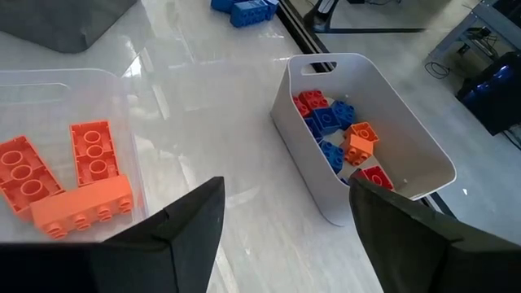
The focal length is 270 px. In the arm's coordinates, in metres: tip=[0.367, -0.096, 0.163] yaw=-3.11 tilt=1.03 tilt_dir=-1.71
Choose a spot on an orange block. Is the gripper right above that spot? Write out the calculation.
Orange block: pixel (93, 146)
Going straight down, the gripper lands at: (221, 273)
Offset right in the image ≈ -0.123 m
Offset up in the image ≈ 0.082 m
Image right, in the arm's axes = (cos(yaw), sin(yaw)) = (cos(-3.11), sin(-3.11)) = (-1.000, -0.032)
Image up, in the arm's axes = (-sin(yaw), cos(yaw)) = (0.032, -1.000)
Move = offset right × image right + offset up × image up = -0.123 × (-1.000, -0.032) + 0.082 × (0.032, -1.000) = (0.126, -0.078) m
Target = tip + move = (0.367, -0.096) + (0.126, -0.078) = (0.493, -0.174) m
Distance to move = √(0.126² + (-0.078)²) = 0.148 m
Lined up (within 0.02 m)? 0.148 ≥ 0.02, so no
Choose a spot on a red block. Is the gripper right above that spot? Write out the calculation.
Red block: pixel (312, 98)
Going straight down, the gripper lands at: (221, 273)
Offset right in the image ≈ 0.099 m
Offset up in the image ≈ 0.221 m
Image right, in the arm's axes = (cos(yaw), sin(yaw)) = (cos(-3.11), sin(-3.11)) = (-1.000, -0.032)
Image up, in the arm's axes = (-sin(yaw), cos(yaw)) = (0.032, -1.000)
Move = offset right × image right + offset up × image up = 0.099 × (-1.000, -0.032) + 0.221 × (0.032, -1.000) = (-0.092, -0.224) m
Target = tip + move = (0.367, -0.096) + (-0.092, -0.224) = (0.275, -0.320) m
Distance to move = √((-0.092)² + (-0.224)²) = 0.242 m
Lined up (within 0.02 m)? 0.242 ≥ 0.02, so no
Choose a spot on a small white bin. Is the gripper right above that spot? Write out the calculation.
Small white bin: pixel (415, 162)
Going straight down, the gripper lands at: (221, 273)
Offset right in the image ≈ 0.218 m
Offset up in the image ≈ 0.128 m
Image right, in the arm's axes = (cos(yaw), sin(yaw)) = (cos(-3.11), sin(-3.11)) = (-1.000, -0.032)
Image up, in the arm's axes = (-sin(yaw), cos(yaw)) = (0.032, -1.000)
Move = offset right × image right + offset up × image up = 0.218 × (-1.000, -0.032) + 0.128 × (0.032, -1.000) = (-0.214, -0.135) m
Target = tip + move = (0.367, -0.096) + (-0.214, -0.135) = (0.153, -0.231) m
Distance to move = √((-0.214)² + (-0.135)²) = 0.253 m
Lined up (within 0.02 m)? 0.253 ≥ 0.02, so no
